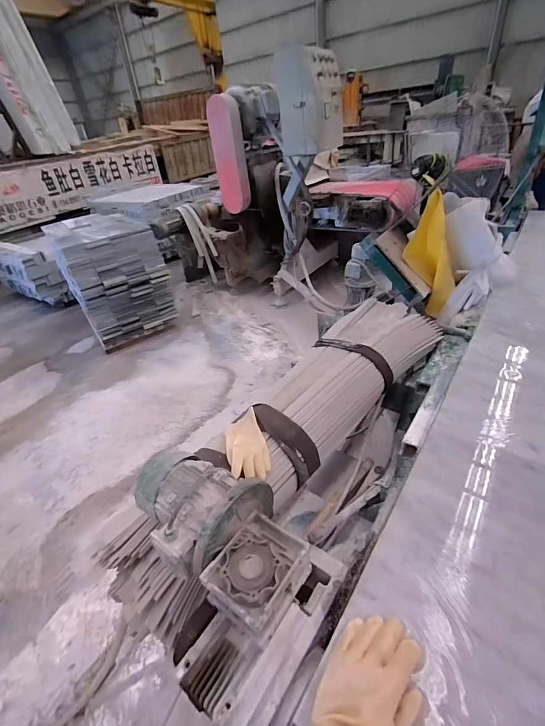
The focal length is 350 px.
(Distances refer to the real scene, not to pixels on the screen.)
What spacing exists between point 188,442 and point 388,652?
158.1 cm

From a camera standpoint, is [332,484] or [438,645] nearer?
[438,645]

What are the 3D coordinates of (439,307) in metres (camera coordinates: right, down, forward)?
(0.692, -0.231, 1.430)

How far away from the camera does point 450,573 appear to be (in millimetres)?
571

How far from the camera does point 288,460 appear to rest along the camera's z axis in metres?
0.91

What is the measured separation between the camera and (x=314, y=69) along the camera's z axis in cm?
193.0

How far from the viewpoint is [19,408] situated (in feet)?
7.64

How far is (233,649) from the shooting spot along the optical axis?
0.58 m

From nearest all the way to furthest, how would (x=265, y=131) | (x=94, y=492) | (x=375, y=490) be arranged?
1. (x=375, y=490)
2. (x=94, y=492)
3. (x=265, y=131)

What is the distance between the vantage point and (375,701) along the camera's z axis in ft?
1.40

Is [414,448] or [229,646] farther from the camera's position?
[414,448]

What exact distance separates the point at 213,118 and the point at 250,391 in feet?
5.79

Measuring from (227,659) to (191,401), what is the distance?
1.73 meters

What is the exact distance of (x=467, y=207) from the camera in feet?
4.19

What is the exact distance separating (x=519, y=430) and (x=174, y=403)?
1877mm

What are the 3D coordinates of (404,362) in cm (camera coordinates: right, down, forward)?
(45.0, -0.1, 118.3)

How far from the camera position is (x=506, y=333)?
114.0cm

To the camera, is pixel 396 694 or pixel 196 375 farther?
pixel 196 375

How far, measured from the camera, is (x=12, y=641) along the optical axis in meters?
1.21

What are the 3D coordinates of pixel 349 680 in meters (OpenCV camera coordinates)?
(0.101, 0.415, 0.453)

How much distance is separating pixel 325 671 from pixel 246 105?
270.5 cm

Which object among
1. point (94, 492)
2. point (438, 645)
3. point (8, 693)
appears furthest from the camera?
point (94, 492)

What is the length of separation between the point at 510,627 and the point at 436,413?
1.479 feet
